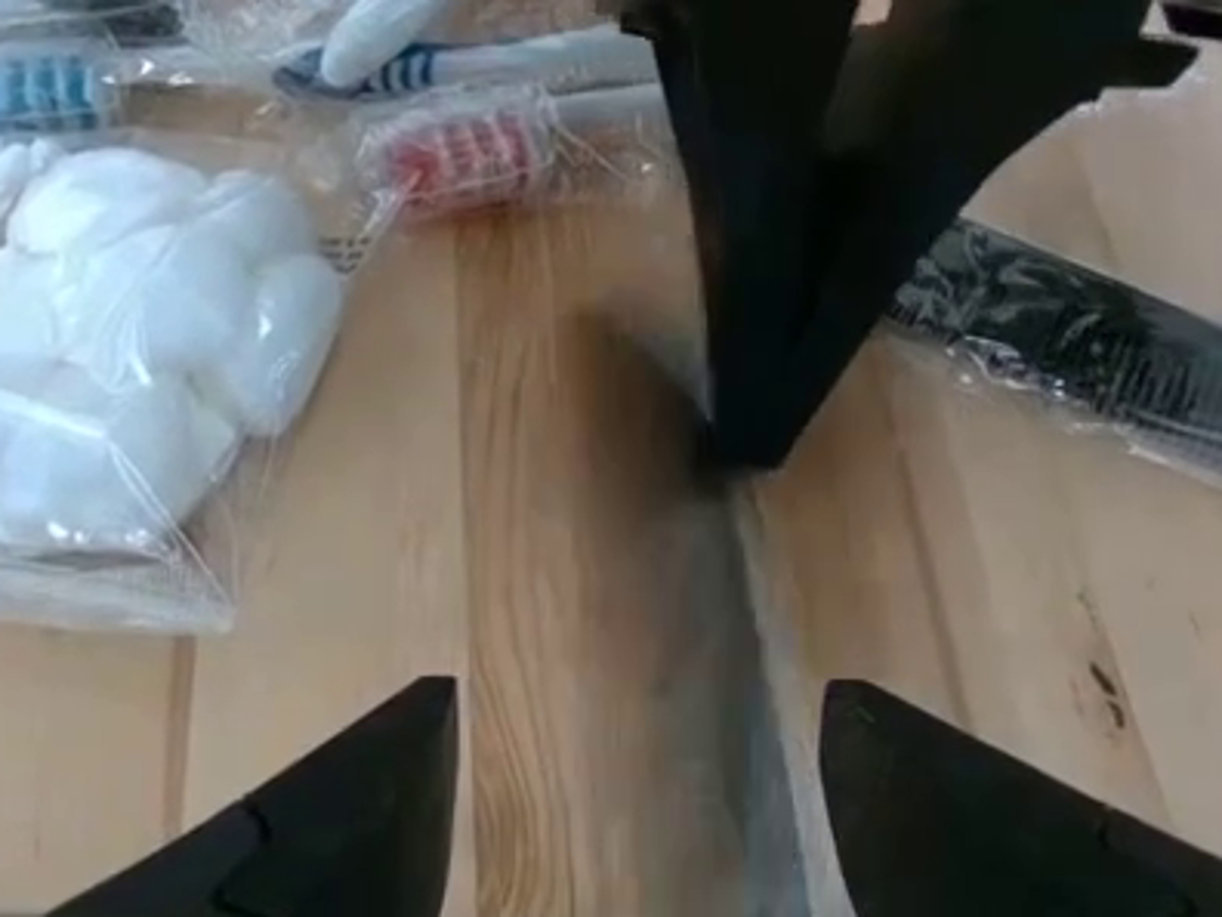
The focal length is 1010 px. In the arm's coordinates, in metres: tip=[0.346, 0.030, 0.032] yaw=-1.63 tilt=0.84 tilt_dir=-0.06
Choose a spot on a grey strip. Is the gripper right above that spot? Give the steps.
Grey strip: pixel (769, 757)
Where the gripper would land: (613, 815)
Gap right in the picture ≈ 0.025 m
Gap up in the picture ≈ 0.008 m
Picture right, in the arm's axes = (cos(yaw), sin(yaw)) = (cos(-1.63), sin(-1.63)) = (-0.059, -0.998)
Picture up, in the arm's axes = (-sin(yaw), cos(yaw)) = (0.998, -0.059)
Move = gap right × picture right + gap up × picture up = 0.025 × (-0.059, -0.998) + 0.008 × (0.998, -0.059) = (0.007, -0.025) m
Goal = tip + move = (0.346, 0.030) + (0.007, -0.025) = (0.353, 0.005) m
Length of the move = √(0.007² + (-0.025)²) = 0.026 m
Lined up (within 0.02 m)? 0.026 ≥ 0.02, so no
